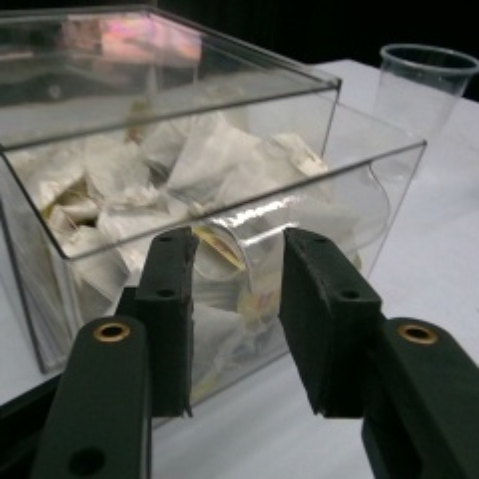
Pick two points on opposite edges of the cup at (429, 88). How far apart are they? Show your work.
True span ≈ 5.9 cm
Endpoints: (382, 67), (456, 101)
Span in the image = sqrt((456 - 382)^2 + (101 - 67)^2) = 81 px
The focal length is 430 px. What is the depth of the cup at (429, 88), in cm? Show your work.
Depth = focal length * true span / span in the image = 430 * 5.9 / 81 = 31.3 cm
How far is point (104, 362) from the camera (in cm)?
6.3
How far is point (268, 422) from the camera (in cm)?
18.4
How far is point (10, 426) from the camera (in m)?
0.06
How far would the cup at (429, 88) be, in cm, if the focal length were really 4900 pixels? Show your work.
Depth = focal length * true span / span in the image = 4900 * 5.9 / 81 = 356.9 cm
